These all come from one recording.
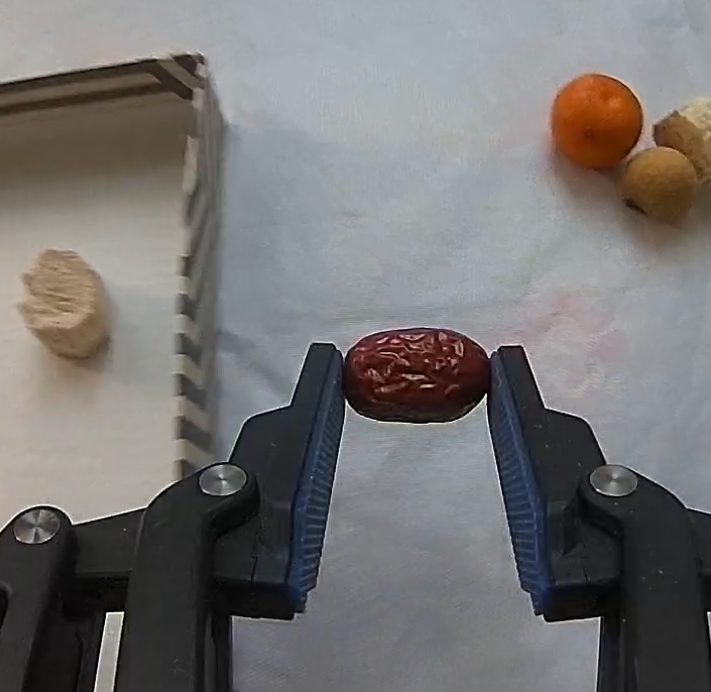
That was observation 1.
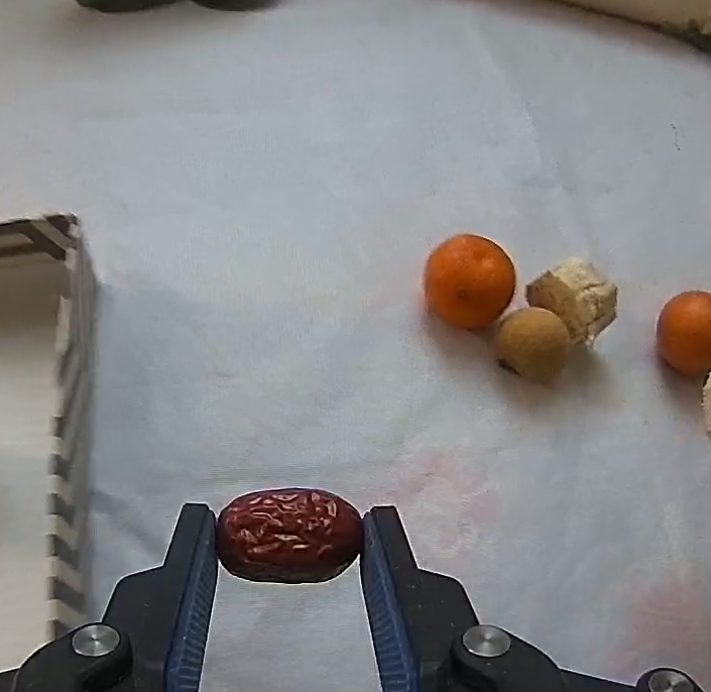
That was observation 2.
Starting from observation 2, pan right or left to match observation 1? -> left
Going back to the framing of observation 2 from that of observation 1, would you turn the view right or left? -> right
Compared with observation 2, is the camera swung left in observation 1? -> yes
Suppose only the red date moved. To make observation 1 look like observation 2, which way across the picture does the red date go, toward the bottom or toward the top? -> toward the bottom
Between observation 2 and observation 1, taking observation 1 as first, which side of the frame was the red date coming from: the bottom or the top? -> the top
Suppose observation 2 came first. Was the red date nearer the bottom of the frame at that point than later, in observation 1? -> yes
